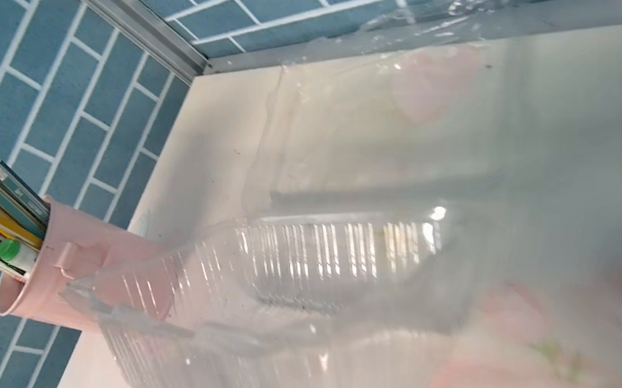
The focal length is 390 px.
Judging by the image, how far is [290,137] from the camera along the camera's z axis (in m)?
0.316

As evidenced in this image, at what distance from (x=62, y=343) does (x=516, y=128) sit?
1.722 ft

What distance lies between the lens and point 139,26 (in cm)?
45.4

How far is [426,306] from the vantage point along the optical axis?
0.659 ft

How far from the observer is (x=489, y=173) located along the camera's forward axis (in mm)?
213

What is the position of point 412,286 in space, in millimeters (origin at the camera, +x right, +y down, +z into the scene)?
(51, 46, 209)

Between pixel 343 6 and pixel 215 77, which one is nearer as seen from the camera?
pixel 343 6

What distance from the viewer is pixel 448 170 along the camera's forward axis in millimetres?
227

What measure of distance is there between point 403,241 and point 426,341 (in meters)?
0.052

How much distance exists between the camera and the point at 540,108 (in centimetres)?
21.3

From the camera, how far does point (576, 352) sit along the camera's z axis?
0.532 ft

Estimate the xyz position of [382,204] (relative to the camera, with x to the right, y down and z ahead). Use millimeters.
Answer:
(41, 7, 242)

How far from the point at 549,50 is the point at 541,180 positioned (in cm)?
6.7

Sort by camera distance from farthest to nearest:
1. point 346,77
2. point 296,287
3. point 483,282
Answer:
point 346,77 → point 296,287 → point 483,282

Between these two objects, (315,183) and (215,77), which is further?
(215,77)

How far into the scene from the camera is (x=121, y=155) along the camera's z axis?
1.557 ft

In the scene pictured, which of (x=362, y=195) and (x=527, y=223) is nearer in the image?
(x=527, y=223)

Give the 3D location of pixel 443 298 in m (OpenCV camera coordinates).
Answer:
(0.063, 0.049, 0.198)

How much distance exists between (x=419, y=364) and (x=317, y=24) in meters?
0.278

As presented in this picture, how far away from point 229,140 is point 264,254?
0.429 ft

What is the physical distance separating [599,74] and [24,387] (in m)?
0.596

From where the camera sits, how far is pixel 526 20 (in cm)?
24.4

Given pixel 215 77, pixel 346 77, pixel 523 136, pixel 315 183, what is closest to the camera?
pixel 523 136
